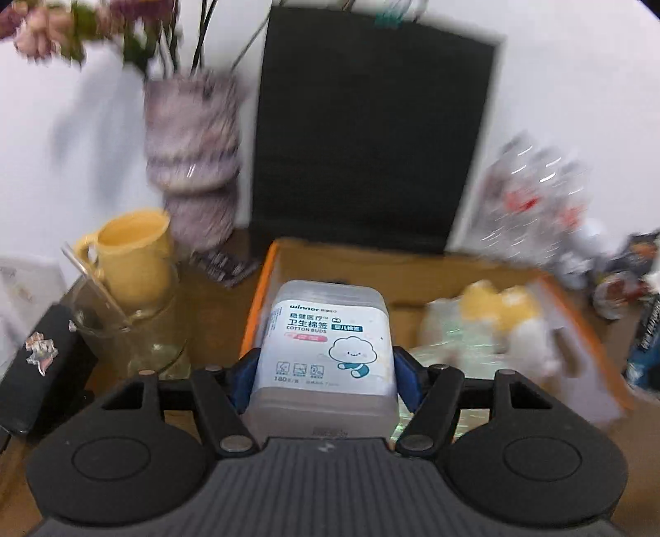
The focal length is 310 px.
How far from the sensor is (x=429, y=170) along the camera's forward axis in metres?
0.32

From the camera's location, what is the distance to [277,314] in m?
0.14

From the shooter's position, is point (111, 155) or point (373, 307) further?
point (111, 155)

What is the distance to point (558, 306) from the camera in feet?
0.93

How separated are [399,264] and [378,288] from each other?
0.118 ft

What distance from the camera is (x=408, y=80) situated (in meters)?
0.26

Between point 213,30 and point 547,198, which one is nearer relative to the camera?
point 213,30

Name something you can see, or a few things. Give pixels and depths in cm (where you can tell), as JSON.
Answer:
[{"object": "orange-edged cardboard box", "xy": [258, 298], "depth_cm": 22.7}, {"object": "yellow mug", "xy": [132, 252], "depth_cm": 25.8}, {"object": "cotton-bud box", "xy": [324, 347], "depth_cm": 12.6}, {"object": "mottled vase", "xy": [194, 165], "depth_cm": 31.5}, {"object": "glass", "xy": [136, 331]}]

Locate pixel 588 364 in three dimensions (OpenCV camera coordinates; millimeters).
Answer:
(264, 87, 223)

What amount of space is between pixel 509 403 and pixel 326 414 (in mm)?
64

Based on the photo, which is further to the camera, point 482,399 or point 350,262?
point 350,262

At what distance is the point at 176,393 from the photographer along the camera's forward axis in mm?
87

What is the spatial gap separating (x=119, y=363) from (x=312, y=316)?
0.431 feet

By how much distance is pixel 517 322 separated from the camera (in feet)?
0.91

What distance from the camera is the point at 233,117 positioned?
32.5 cm

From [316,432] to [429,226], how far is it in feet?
0.99

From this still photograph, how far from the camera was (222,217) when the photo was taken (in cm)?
39.8

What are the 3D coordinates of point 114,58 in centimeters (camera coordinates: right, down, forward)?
(-34.7, -35.6, 31.0)
